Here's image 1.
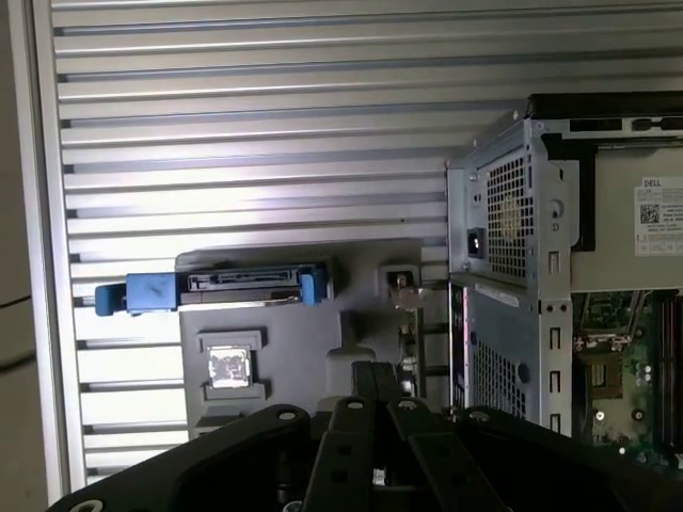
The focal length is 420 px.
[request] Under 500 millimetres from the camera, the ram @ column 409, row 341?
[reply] Yes.
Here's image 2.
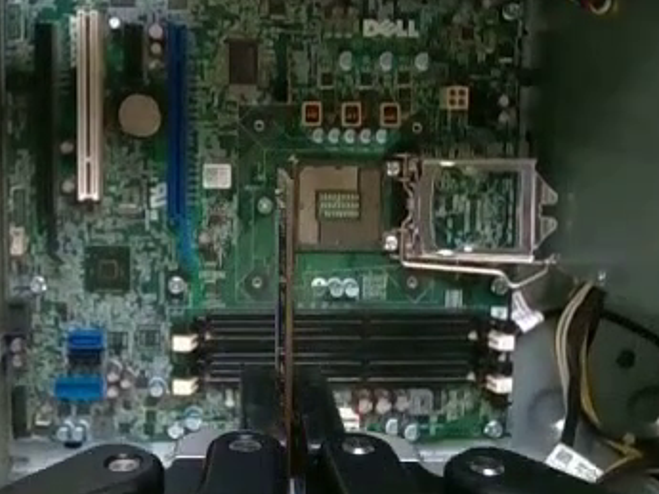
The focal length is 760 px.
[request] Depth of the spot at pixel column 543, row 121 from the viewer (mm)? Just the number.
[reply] 367
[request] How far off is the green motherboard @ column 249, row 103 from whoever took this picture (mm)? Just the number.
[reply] 351
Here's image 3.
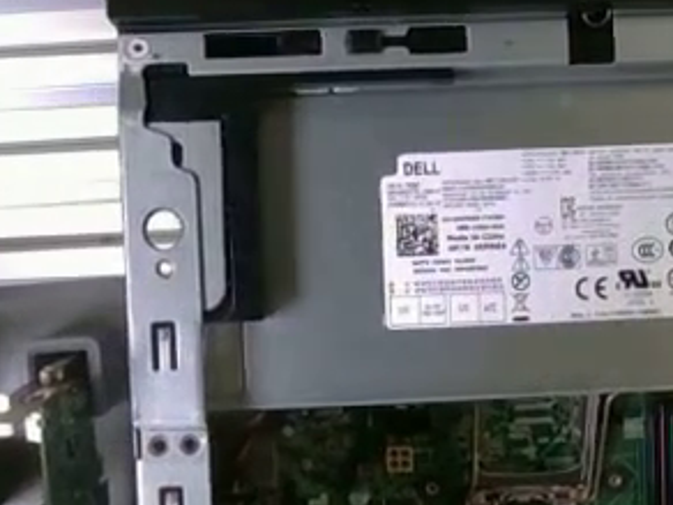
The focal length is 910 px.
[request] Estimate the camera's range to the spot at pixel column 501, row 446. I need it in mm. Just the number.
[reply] 368
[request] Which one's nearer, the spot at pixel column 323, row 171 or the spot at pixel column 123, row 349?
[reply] spot at pixel column 323, row 171
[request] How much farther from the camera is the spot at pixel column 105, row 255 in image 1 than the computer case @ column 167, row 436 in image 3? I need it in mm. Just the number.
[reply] 173
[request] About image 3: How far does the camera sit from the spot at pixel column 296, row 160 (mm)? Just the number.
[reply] 222
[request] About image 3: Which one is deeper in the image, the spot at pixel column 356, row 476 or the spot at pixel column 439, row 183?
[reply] spot at pixel column 356, row 476
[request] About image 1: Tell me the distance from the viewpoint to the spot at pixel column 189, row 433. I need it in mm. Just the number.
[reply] 378
